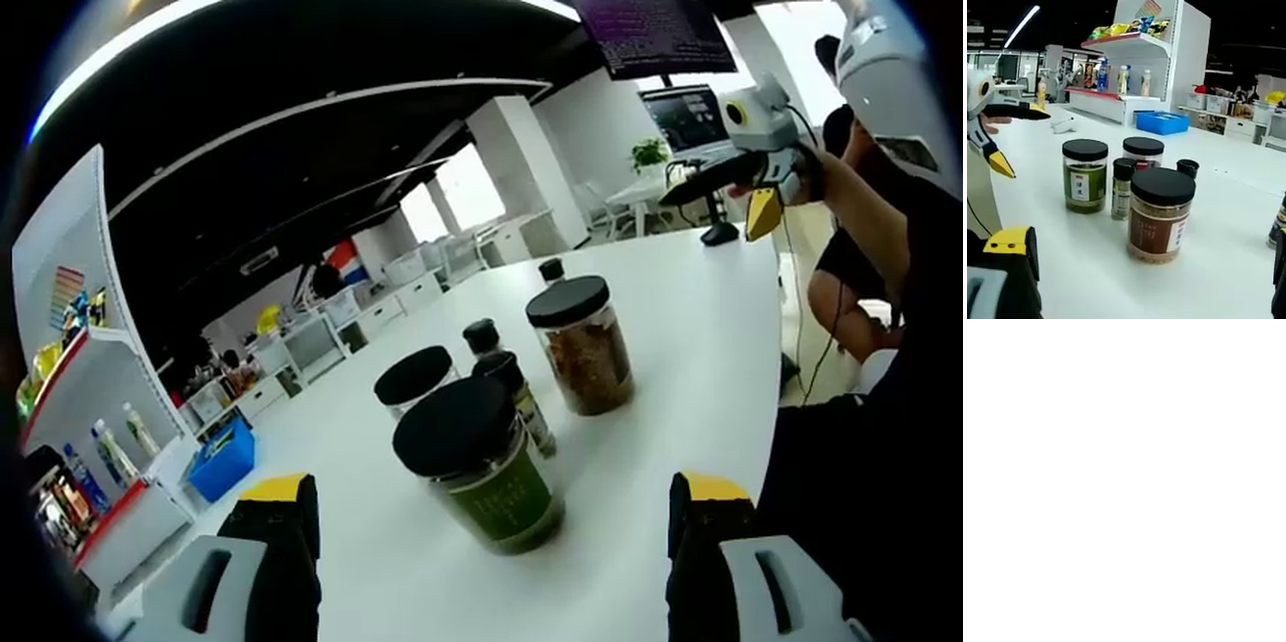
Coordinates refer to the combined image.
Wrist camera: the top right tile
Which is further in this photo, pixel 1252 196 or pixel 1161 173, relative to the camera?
pixel 1252 196

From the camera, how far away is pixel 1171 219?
24.0 centimetres

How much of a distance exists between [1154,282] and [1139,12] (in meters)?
1.699

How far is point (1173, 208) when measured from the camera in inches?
9.22

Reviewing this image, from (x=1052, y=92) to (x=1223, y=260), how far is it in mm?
6173

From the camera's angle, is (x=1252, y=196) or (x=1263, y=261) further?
(x=1252, y=196)

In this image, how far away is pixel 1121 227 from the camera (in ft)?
1.150

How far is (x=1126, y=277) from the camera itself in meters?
0.246

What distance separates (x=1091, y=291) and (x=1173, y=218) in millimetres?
142

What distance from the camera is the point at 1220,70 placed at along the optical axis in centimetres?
606.9

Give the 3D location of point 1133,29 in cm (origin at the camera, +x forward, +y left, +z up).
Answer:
(105.6, -2.1, 77.4)

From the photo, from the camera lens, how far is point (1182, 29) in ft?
8.751

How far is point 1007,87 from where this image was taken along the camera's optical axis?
5104 millimetres

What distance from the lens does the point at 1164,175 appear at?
0.902 feet

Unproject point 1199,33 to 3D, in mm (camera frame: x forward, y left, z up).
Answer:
(2967, -1232, 2199)

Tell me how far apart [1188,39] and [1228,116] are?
1.541 m

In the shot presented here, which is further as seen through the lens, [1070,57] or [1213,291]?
[1070,57]

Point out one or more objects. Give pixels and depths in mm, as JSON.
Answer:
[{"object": "green jar", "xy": [1085, 175], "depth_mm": 348}, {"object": "blue bin", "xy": [1162, 122], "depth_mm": 999}, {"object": "brown jar", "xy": [1160, 213], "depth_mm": 238}]
